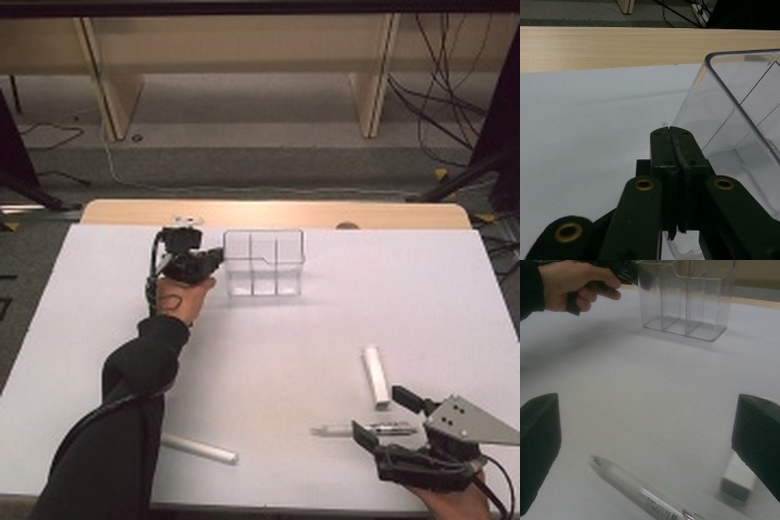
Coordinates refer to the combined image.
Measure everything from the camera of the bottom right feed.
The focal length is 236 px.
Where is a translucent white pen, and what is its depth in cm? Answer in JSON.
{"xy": [639, 490], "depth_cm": 17.9}
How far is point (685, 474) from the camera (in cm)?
18.5
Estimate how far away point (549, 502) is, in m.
0.18
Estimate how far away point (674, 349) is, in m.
0.34
